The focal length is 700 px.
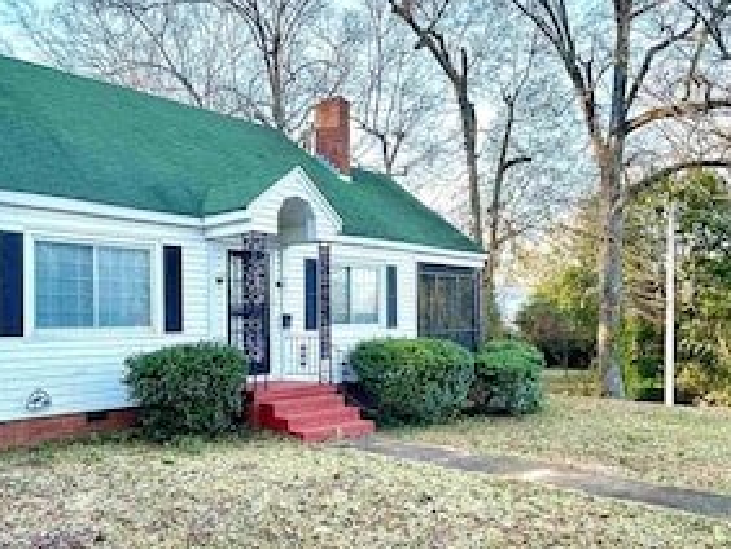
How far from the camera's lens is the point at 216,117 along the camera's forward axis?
613 inches

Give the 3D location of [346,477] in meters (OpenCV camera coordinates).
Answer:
(-0.21, 2.17, 7.30)

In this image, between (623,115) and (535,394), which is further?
(623,115)

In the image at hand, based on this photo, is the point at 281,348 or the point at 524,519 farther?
the point at 281,348

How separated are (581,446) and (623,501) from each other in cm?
301

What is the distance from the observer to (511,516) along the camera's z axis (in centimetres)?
589

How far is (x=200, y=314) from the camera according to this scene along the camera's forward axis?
35.3 ft

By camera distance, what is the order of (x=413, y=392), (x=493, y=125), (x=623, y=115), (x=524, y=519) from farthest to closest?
(x=493, y=125), (x=623, y=115), (x=413, y=392), (x=524, y=519)

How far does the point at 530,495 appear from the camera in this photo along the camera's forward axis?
6.59m

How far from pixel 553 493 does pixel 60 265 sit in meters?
6.89

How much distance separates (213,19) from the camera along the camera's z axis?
2362cm

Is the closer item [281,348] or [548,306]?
[281,348]

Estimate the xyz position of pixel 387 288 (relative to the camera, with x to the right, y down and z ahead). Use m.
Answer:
(0.41, 0.31, 13.69)

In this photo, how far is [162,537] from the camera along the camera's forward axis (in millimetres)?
5220

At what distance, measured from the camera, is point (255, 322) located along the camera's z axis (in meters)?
11.3

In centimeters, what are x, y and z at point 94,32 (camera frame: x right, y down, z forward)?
(-892, -788, 2317)

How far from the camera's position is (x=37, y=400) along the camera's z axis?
899cm

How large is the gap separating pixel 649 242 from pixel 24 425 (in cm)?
1588

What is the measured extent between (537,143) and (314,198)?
12703mm

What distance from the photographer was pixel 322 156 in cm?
1664

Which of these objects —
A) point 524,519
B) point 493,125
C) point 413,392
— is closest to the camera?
point 524,519

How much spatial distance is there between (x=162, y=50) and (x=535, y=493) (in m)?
20.9

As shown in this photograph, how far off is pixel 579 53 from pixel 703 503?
13.6 meters
